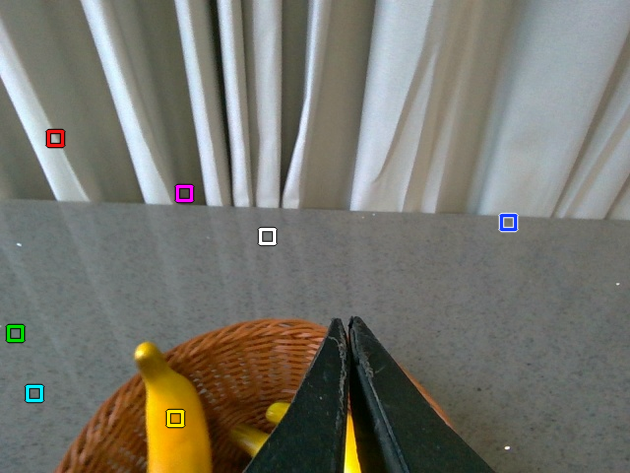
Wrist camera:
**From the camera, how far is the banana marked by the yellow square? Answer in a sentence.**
The banana marked by the yellow square has a depth from the camera of 23 cm.

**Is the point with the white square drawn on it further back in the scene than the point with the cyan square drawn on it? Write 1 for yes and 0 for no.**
1

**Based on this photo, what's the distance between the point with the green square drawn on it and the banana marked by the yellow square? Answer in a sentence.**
The straight-line distance between the point with the green square drawn on it and the banana marked by the yellow square is 26 cm.

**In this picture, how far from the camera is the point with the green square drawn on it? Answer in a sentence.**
The z-distance from the camera to the point with the green square drawn on it is 38 cm.

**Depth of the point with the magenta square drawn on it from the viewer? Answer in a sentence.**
The camera's distance to the point with the magenta square drawn on it comes out to 60 cm.

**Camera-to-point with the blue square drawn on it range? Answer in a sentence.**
From where the picture was taken, the point with the blue square drawn on it is about 54 cm away.

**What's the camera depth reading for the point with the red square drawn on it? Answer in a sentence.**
In this image, the depth of the point with the red square drawn on it is roughly 52 cm.

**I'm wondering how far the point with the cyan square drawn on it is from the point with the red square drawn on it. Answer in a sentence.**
The point with the red square drawn on it and the point with the cyan square drawn on it are 34 cm apart.

